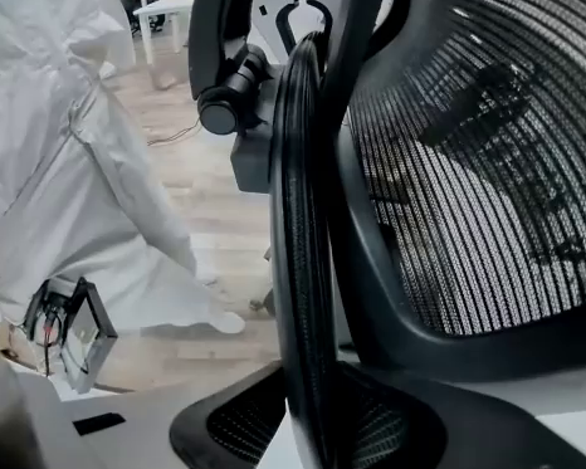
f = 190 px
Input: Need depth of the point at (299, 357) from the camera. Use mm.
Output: 77 millimeters
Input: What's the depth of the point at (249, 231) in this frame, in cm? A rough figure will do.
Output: 112 centimeters
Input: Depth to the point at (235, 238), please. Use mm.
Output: 1090 millimeters
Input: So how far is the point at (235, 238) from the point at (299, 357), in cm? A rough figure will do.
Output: 107 centimeters
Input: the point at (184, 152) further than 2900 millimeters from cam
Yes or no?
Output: no
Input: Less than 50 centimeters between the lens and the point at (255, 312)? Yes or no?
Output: no
